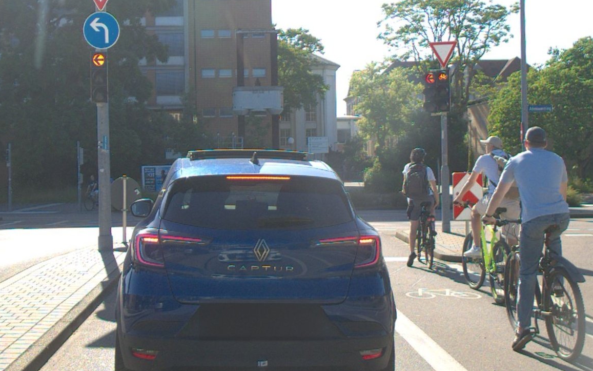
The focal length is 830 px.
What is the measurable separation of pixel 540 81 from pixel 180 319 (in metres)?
43.1

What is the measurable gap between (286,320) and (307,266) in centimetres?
33

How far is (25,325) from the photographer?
726cm

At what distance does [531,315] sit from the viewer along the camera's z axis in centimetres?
707

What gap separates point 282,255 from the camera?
4878 millimetres

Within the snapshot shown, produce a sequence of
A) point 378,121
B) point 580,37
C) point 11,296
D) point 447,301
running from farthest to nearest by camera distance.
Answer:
point 378,121
point 580,37
point 447,301
point 11,296

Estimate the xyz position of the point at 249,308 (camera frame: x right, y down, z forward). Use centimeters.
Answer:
(-28, 69, 488)

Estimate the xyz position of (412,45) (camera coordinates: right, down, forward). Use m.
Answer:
(10.13, -11.68, 72.72)

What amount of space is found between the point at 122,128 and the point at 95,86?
324 cm

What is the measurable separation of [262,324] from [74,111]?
49059mm

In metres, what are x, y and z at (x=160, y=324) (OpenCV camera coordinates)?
(-0.80, 0.78, 4.85)

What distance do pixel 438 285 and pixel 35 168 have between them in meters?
43.8

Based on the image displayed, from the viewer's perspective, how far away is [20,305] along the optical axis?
324 inches

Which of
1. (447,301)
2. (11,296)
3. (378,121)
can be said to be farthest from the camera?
(378,121)

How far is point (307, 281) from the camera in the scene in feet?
16.1

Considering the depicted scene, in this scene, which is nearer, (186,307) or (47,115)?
(186,307)

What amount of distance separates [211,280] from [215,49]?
2975 inches

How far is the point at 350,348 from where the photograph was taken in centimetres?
489

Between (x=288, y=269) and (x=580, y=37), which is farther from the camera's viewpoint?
(x=580, y=37)

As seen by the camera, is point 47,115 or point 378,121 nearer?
point 47,115

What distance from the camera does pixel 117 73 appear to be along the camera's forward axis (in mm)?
53410

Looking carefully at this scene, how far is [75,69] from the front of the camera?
167 ft

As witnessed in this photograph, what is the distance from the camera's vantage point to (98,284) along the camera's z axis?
9.78 meters
